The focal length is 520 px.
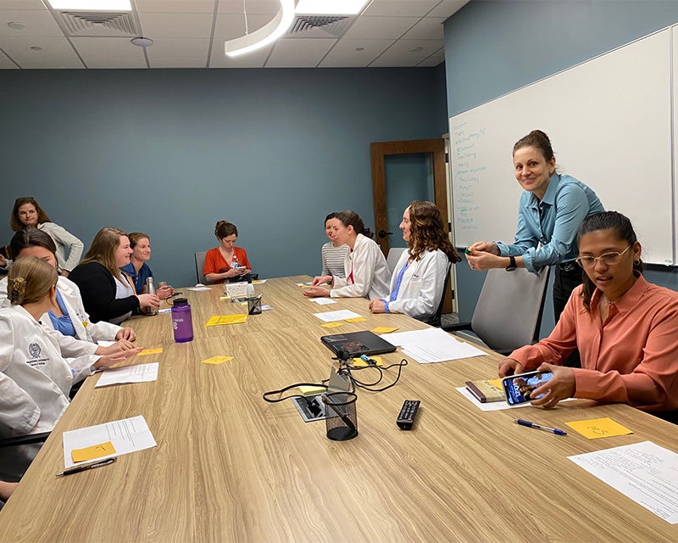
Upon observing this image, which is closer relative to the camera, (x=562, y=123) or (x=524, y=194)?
(x=524, y=194)

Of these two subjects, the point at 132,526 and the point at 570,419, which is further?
the point at 570,419

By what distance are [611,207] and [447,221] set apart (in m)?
3.52

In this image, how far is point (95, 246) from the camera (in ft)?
10.8

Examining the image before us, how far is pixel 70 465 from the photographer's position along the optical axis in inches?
50.0

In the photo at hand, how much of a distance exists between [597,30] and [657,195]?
1094 millimetres

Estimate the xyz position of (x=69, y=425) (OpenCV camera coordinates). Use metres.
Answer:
(-0.79, 0.45, 1.54)

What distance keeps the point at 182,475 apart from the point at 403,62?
590cm

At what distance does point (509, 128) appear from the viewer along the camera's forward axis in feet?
13.5

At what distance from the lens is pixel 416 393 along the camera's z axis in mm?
1598

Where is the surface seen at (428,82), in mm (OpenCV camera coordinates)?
(1117, -2355, 6543)

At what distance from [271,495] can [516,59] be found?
3829mm

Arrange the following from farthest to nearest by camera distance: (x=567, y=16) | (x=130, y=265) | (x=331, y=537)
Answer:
1. (x=130, y=265)
2. (x=567, y=16)
3. (x=331, y=537)

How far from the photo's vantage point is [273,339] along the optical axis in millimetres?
2432

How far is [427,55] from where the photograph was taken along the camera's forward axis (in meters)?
5.95

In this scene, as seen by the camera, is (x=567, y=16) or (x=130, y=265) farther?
(x=130, y=265)

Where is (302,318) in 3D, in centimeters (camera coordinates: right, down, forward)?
(-20, 26, 292)

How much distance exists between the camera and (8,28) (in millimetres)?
4219

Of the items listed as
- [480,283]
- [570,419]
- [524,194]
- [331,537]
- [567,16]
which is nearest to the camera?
[331,537]

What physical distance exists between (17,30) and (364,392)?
14.6ft

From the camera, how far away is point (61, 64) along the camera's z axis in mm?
5305

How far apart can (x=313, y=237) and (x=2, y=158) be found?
3415 mm

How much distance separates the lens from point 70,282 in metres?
2.90
